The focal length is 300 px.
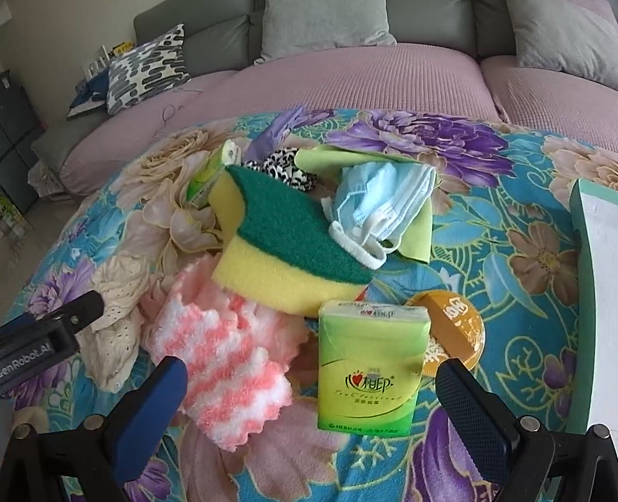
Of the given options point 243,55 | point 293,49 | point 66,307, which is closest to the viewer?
point 66,307

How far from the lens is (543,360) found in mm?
126

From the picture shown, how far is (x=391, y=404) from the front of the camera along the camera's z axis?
11.7 centimetres

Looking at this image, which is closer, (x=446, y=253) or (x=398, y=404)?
(x=398, y=404)

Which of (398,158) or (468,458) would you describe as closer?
(468,458)

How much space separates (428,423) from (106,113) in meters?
1.552

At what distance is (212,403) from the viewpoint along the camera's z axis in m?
0.125

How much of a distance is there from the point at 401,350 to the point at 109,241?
1.155 feet

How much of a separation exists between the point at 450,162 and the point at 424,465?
252mm

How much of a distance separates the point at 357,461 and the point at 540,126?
484 mm

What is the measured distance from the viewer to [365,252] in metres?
0.154

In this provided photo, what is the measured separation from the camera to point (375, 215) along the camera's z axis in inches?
7.15

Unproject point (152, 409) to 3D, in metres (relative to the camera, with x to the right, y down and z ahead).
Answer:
(-0.050, 0.049, 0.075)

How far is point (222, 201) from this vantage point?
0.169 metres

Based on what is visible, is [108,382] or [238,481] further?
[108,382]

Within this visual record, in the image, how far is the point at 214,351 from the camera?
143 millimetres

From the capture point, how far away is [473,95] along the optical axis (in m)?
0.392

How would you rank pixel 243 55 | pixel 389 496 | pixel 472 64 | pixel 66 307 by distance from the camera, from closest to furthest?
pixel 389 496, pixel 66 307, pixel 472 64, pixel 243 55

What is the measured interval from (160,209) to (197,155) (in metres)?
0.111

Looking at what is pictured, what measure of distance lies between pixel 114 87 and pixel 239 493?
1.403 metres

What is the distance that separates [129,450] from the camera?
0.057m

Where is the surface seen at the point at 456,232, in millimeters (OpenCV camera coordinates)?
(108, -15, 202)

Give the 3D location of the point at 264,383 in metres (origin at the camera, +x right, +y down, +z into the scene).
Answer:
(-0.021, 0.062, 0.129)
